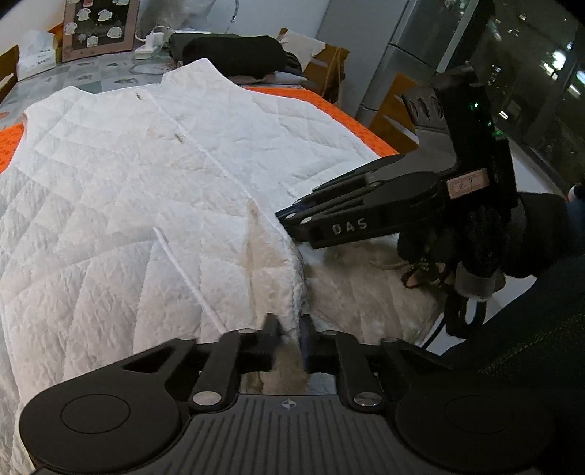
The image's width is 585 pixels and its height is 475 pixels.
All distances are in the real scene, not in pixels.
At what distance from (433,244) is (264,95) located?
1.228ft

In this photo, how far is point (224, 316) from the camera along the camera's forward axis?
0.16m

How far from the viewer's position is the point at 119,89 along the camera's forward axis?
372mm

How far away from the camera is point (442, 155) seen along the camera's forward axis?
5.92 inches

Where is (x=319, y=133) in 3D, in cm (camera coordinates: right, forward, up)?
(4.2, 36.3, 17.0)

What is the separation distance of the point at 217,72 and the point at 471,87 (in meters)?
0.46

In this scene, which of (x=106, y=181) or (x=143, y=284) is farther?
(x=106, y=181)

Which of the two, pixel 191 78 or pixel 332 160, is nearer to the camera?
pixel 332 160

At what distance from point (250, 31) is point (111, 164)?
1.25 m

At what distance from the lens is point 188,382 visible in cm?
7.6

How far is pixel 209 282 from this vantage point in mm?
177

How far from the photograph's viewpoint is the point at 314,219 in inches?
6.46

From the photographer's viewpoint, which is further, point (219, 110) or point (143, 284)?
point (219, 110)

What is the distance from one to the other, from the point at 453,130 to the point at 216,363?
0.16 meters

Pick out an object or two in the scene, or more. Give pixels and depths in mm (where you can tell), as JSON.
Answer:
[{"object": "tissue box", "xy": [37, 50]}, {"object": "white quilted vest", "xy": [146, 175], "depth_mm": 224}, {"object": "dark folded garment", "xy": [234, 54], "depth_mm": 464}]

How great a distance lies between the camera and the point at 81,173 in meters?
0.20

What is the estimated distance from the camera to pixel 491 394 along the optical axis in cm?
5.0

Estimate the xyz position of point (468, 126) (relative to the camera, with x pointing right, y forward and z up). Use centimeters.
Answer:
(10.2, 11.9, 7.2)
